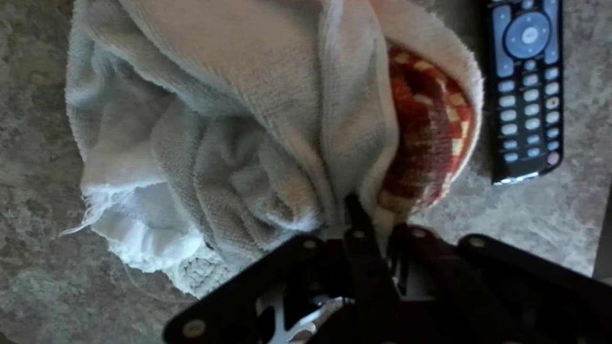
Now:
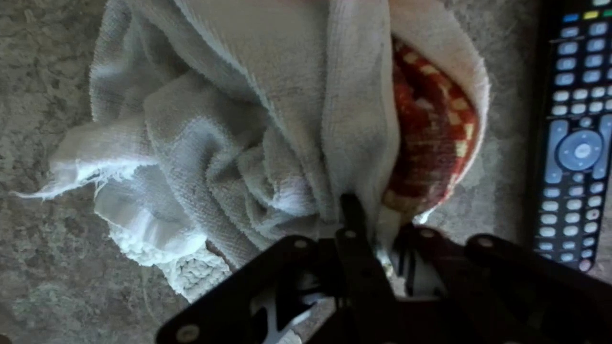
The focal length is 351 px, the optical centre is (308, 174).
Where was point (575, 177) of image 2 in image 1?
[528, 66]
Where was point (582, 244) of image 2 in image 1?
[546, 136]
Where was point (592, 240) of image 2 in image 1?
[556, 130]
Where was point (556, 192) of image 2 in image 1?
[511, 85]
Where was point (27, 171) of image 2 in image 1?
out of view
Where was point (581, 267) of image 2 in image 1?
[550, 161]
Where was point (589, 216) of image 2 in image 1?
[548, 105]
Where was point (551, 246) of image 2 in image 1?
[515, 144]
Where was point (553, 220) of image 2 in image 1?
[513, 115]
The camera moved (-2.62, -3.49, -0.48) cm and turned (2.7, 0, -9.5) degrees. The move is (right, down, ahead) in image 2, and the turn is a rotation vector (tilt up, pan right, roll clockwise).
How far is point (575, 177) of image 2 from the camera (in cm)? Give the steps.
In image 1: (528, 66)
Lens distortion: small
With the camera's turn undone = (528, 66) rotated by (-2.7, 0, 9.5) degrees = (539, 121)
Shift in y = 121 − 177 = -56 px
Pixels from centre = 121 − 174 = -53 px
Depth = (focal length × move down − pixels from centre × move ahead) / shift = (351 × (-3.49) − (-53) × (-0.48)) / (-56) = (-1224.99 − 25.44) / (-56) = -1250.43 / (-56) = 22.3 cm
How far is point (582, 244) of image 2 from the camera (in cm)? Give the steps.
In image 1: (546, 136)
Lens distortion: small
With the camera's turn undone = (546, 136) rotated by (-2.7, 0, 9.5) degrees = (547, 192)
Shift in y = 192 − 244 = -52 px
Pixels from centre = 192 − 174 = 18 px
Depth = (focal length × move down − pixels from centre × move ahead) / shift = (351 × (-3.49) − 18 × (-0.48)) / (-52) = (-1224.99 − (-8.64)) / (-52) = -1216.35 / (-52) = 23.4 cm
